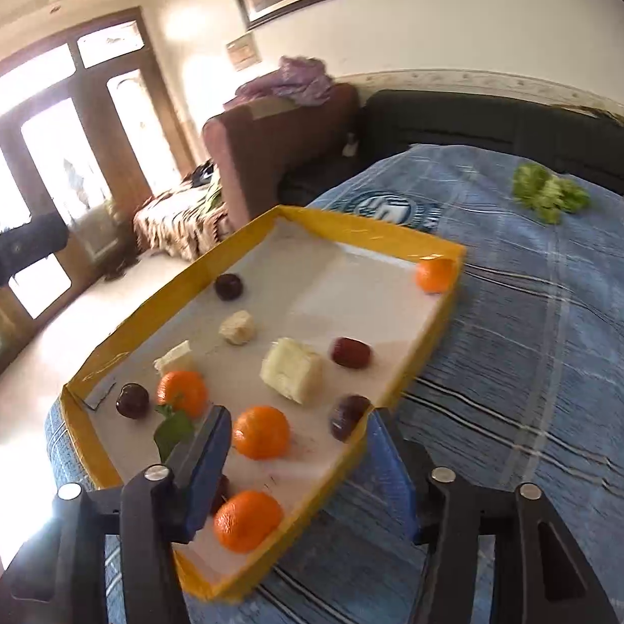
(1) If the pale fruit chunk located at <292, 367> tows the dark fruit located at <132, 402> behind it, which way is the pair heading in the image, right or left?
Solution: right
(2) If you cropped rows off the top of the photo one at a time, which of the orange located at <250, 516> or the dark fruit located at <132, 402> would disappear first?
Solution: the dark fruit
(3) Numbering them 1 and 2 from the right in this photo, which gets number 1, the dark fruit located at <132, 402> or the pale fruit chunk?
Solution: the pale fruit chunk
